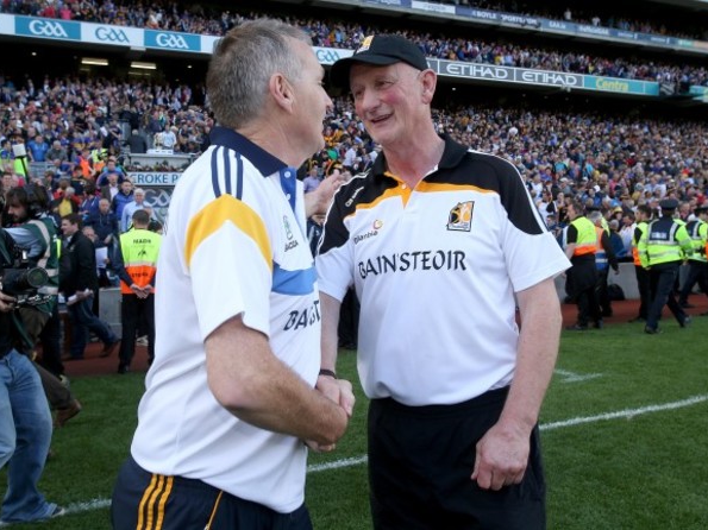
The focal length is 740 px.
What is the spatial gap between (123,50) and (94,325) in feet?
71.2

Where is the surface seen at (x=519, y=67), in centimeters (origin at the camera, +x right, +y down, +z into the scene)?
(866, -1037, 3847)

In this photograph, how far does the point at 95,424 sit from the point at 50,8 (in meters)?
24.2

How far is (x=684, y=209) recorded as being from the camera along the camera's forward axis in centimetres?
1542

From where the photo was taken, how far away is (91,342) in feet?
36.8

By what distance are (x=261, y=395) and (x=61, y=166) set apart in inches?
693

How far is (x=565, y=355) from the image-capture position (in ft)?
30.7

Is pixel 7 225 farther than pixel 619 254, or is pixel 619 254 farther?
pixel 619 254

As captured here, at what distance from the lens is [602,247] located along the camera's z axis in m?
12.7

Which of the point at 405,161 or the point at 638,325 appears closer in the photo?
the point at 405,161

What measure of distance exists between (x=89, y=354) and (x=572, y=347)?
6.65 meters

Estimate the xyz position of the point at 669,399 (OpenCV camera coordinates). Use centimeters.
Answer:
(300, 128, 697)

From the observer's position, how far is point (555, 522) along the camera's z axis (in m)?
4.30

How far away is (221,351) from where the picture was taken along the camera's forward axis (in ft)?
4.75

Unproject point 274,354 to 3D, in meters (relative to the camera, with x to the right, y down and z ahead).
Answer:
(-0.16, 0.19, 1.52)

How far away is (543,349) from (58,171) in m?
17.0

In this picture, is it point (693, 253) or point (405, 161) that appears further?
point (693, 253)

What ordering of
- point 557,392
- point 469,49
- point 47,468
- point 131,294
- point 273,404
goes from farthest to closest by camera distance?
point 469,49 → point 131,294 → point 557,392 → point 47,468 → point 273,404

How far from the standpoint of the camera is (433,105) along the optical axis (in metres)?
38.0

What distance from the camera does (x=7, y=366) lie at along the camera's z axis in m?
3.94

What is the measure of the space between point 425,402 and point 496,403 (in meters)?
0.22

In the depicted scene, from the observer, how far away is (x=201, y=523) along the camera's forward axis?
1.65 metres

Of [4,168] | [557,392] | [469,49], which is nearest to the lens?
[557,392]
